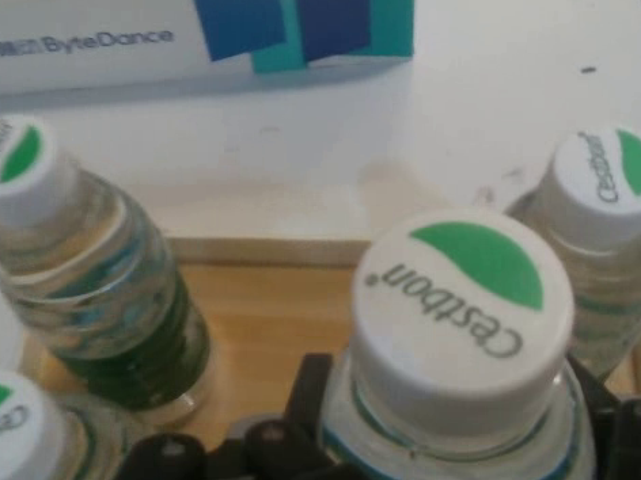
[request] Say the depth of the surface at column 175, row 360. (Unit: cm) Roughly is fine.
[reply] 34 centimeters
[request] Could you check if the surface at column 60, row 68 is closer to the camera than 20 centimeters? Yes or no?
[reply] no
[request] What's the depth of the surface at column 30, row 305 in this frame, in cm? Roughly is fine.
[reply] 28 centimeters
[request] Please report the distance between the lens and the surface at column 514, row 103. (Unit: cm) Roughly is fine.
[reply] 48 centimeters
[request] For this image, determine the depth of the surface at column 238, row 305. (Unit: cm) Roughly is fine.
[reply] 43 centimeters
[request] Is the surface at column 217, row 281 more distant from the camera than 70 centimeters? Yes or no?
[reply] no
